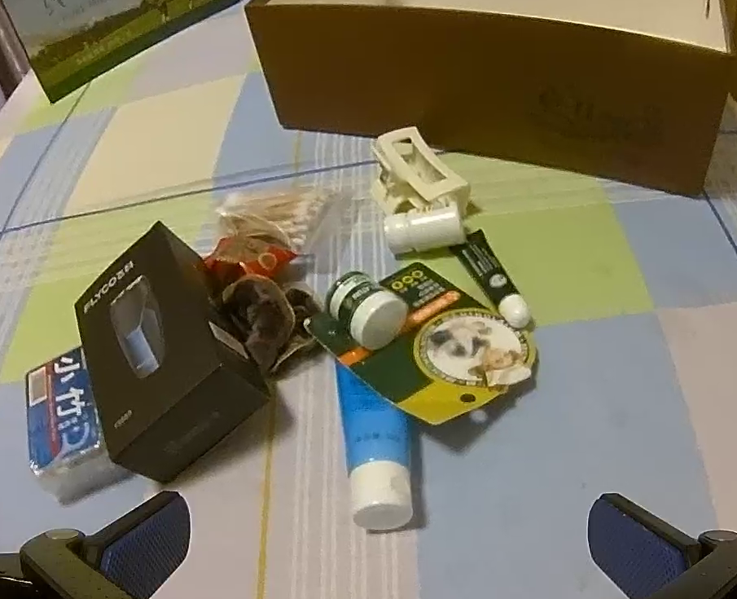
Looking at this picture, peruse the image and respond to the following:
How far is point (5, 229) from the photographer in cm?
50.1

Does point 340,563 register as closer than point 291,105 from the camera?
Yes

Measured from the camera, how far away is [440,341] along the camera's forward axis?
33.1cm

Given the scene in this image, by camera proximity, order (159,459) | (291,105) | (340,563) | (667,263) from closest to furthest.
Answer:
(340,563) < (159,459) < (667,263) < (291,105)

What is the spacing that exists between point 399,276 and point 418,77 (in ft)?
0.48

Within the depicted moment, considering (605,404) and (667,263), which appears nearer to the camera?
(605,404)

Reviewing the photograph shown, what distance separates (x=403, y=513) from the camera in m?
0.26

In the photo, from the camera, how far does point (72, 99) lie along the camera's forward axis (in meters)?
0.64

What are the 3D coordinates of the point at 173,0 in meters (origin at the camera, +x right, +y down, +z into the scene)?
(-0.240, -0.370, 0.660)

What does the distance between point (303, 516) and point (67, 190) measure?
400mm

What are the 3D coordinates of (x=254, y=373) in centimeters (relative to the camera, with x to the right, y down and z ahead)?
(-5.8, 3.7, 30.7)

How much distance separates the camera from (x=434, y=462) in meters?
0.29

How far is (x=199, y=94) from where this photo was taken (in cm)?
57.7

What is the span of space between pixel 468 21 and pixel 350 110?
13.4cm

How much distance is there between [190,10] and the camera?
0.68 m

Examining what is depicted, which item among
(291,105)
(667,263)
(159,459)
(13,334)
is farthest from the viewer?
(291,105)

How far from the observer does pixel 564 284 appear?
0.36 meters

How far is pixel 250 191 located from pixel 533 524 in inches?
12.47

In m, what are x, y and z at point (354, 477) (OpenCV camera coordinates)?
(-0.007, 0.081, 0.272)

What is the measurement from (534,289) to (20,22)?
23.97 inches

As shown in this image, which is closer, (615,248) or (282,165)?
(615,248)

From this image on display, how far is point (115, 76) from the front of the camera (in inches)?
25.53

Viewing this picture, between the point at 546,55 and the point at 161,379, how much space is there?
29.4 centimetres
